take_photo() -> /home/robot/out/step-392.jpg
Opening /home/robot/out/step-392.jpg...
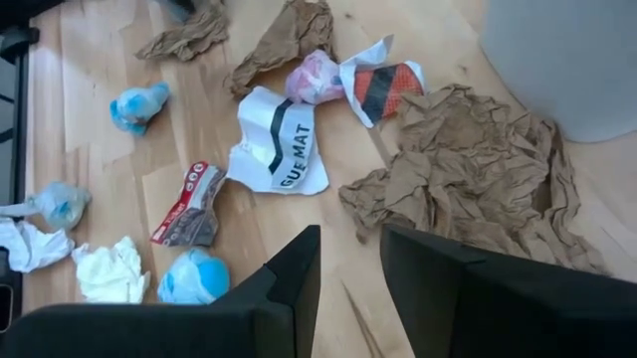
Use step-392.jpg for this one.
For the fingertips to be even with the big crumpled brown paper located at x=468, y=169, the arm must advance 138mm.
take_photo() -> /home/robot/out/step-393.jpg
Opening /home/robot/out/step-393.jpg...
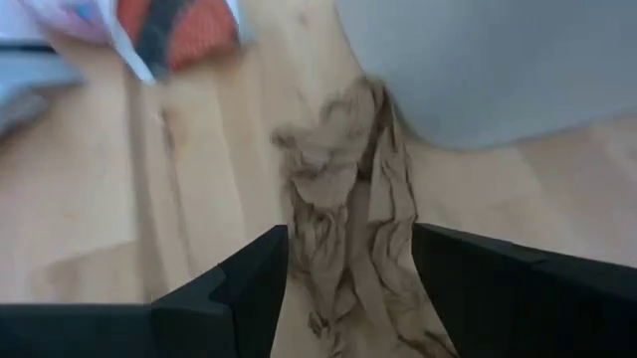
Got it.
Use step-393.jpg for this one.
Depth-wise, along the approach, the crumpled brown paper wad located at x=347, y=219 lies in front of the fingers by 20mm.
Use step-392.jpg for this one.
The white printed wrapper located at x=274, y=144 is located 189mm from the end effector's fingertips.
